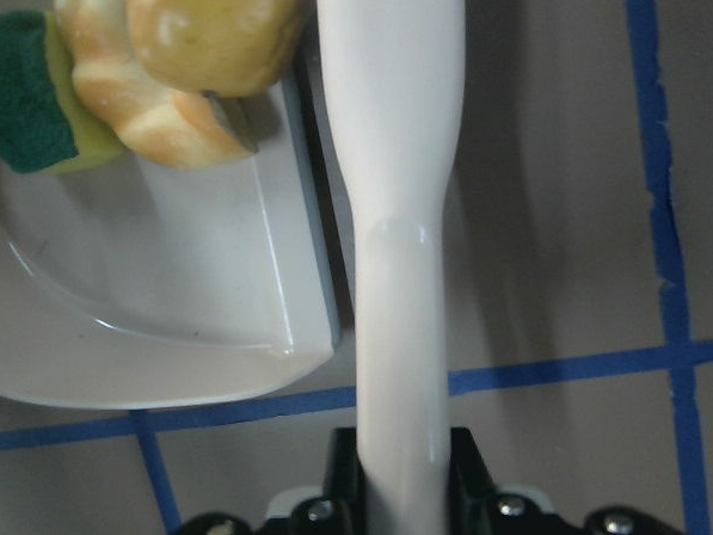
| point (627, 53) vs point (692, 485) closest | point (627, 53) |
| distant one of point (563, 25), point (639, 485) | point (639, 485) |
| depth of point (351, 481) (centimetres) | 12.9 |
